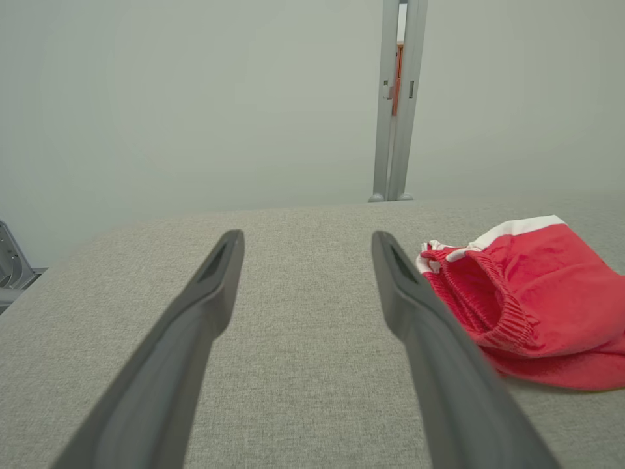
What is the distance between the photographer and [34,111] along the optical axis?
0.645 meters

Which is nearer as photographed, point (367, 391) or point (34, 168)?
point (367, 391)

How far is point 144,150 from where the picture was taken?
708mm

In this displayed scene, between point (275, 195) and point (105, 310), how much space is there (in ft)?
1.720

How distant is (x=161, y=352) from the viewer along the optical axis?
2.42 inches

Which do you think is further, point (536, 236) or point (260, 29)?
point (260, 29)

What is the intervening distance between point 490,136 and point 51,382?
84.7 centimetres

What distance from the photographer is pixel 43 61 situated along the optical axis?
0.597 m

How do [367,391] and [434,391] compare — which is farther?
[367,391]

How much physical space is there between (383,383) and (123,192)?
76.8 cm

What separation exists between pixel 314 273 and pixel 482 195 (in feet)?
2.121

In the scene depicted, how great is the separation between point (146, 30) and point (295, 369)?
0.683 metres

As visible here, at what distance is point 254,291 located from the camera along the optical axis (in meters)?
0.310

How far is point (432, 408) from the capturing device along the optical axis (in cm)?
6.5

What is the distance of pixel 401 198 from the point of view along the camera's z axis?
0.797 meters

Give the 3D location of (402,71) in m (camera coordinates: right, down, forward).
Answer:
(0.186, -0.335, 0.648)

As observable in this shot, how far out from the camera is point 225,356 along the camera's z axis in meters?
0.250

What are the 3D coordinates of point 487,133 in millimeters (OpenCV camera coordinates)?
(393, -227, 719)

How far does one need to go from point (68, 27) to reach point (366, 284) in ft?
2.446

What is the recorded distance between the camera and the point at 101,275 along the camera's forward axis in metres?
0.352

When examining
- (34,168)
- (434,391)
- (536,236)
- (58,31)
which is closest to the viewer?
(434,391)

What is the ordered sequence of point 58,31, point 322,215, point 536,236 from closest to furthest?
1. point 536,236
2. point 322,215
3. point 58,31

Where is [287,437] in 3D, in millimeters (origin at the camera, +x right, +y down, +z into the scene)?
(-16, 129, 203)
